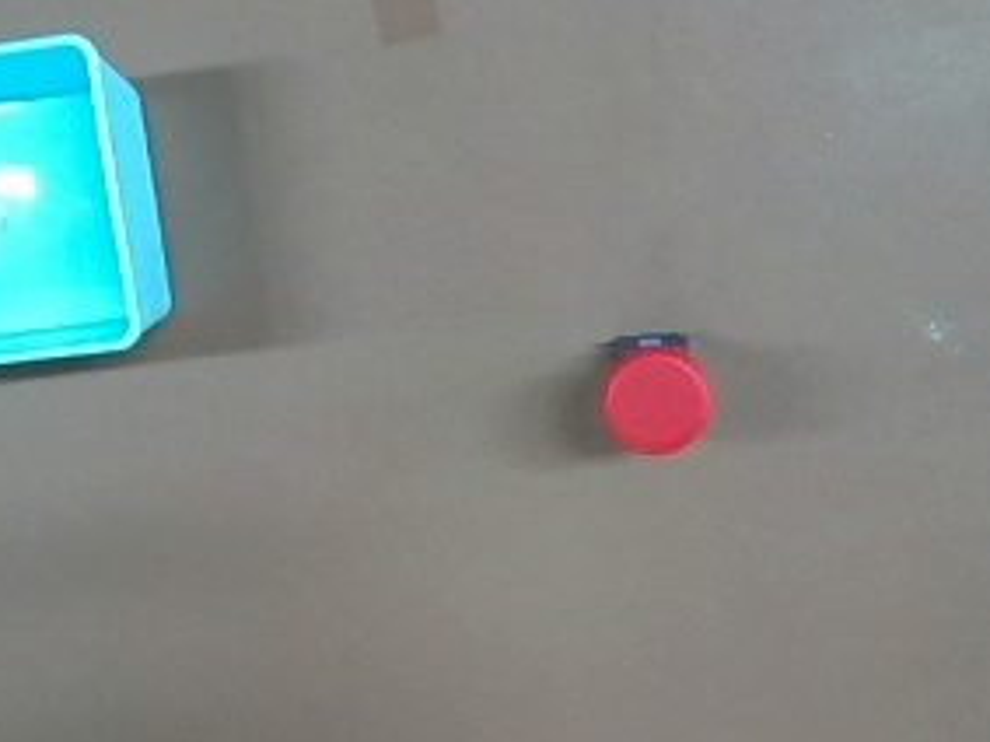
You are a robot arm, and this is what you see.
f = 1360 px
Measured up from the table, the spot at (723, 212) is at 0.0 cm.
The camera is 55.0 cm above the table.
